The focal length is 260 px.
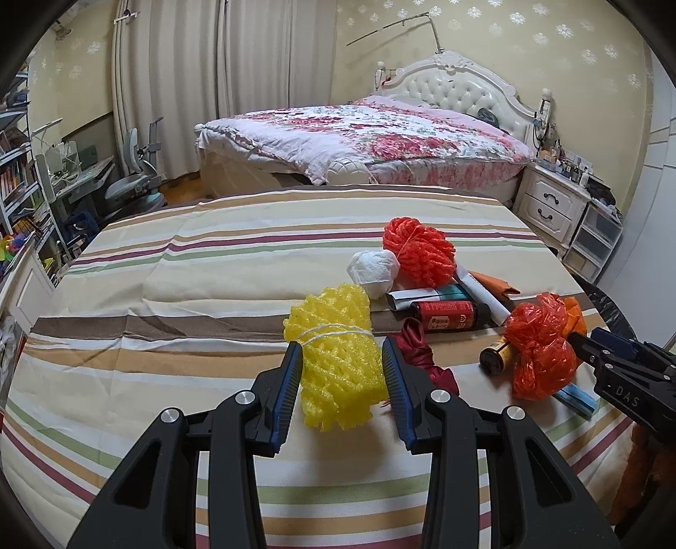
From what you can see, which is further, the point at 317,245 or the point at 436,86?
the point at 436,86

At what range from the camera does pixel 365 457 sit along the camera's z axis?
0.434 ft

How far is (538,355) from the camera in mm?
138

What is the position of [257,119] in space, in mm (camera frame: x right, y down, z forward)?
(-424, -822, 1058)

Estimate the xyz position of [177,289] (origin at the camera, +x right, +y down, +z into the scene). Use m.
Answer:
(-0.167, 0.006, 0.227)

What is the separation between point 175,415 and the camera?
61mm

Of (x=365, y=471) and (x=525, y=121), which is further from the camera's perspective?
(x=525, y=121)

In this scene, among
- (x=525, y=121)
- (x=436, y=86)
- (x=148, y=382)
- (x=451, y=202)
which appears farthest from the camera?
(x=436, y=86)

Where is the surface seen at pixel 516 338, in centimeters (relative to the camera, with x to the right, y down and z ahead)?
(13.0, 4.0, 15.9)

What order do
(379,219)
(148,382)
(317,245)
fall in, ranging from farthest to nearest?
1. (379,219)
2. (317,245)
3. (148,382)

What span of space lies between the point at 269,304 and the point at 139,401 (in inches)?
5.64

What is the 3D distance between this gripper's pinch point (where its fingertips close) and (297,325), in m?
0.026

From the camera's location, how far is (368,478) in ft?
0.401

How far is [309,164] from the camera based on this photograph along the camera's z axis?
56.5 centimetres

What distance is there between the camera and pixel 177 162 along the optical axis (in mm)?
2066

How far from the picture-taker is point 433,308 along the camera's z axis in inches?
7.61

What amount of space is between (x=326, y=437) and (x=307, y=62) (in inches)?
131.86

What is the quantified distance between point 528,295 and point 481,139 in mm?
1331

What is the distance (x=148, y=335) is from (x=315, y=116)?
1.324 metres

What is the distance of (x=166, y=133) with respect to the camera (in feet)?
5.835

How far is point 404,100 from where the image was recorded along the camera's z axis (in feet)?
6.558

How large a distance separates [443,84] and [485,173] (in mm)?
1562

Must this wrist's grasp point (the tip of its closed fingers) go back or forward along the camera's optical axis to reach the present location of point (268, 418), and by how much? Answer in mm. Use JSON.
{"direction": "back", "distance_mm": 60}

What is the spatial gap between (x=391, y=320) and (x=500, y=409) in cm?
11.7

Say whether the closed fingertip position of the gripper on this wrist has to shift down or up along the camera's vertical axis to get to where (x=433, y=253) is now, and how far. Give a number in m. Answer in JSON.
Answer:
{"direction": "up", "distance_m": 0.063}

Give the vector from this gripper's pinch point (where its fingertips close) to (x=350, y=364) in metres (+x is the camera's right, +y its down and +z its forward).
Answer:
(0.004, 0.002, -0.015)

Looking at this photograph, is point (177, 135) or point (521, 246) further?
point (177, 135)
